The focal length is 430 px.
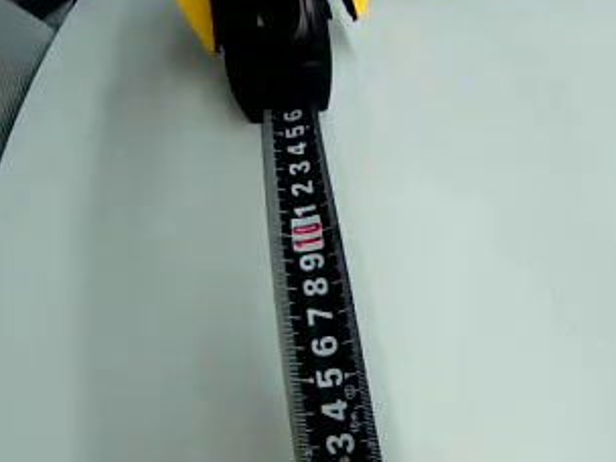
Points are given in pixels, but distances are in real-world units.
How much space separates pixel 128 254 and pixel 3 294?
0.081 m

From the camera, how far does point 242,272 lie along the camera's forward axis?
15.5 centimetres

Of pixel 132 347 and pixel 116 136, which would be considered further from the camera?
pixel 116 136

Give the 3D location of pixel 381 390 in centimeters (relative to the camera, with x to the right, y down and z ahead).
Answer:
(2.3, 5.0, 12.7)

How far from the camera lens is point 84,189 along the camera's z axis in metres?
0.194

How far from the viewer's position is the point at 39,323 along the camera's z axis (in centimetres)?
16.2

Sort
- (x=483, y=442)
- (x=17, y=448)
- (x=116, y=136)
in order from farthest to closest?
(x=116, y=136) → (x=17, y=448) → (x=483, y=442)

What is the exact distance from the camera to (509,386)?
12.0cm

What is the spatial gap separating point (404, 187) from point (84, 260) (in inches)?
5.47

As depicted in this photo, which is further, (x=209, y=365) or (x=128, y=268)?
(x=128, y=268)

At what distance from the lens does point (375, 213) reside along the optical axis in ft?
0.517

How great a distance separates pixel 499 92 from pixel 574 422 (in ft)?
0.485

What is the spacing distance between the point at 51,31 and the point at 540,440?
0.451 m

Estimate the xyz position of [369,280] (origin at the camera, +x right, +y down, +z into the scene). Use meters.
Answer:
(0.021, 0.017, 0.145)

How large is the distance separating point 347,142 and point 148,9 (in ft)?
0.714

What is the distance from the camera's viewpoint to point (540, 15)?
0.700 feet

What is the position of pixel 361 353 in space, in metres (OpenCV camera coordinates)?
(0.016, 0.037, 0.125)

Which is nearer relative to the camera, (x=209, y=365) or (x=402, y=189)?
(x=209, y=365)

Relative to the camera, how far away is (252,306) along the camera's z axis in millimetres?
148

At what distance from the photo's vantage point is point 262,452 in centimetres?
12.3

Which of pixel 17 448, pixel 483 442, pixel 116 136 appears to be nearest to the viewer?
pixel 483 442

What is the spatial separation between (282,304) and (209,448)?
54 millimetres

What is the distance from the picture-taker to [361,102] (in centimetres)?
18.7
